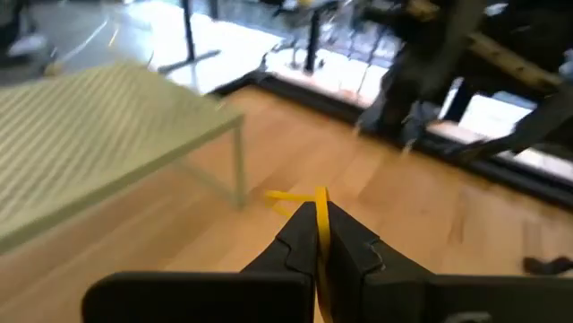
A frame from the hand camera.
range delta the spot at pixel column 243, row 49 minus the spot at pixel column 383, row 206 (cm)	275.8
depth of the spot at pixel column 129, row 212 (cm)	40.1
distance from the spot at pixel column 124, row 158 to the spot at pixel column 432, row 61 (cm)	27.3
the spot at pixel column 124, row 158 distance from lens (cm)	25.8
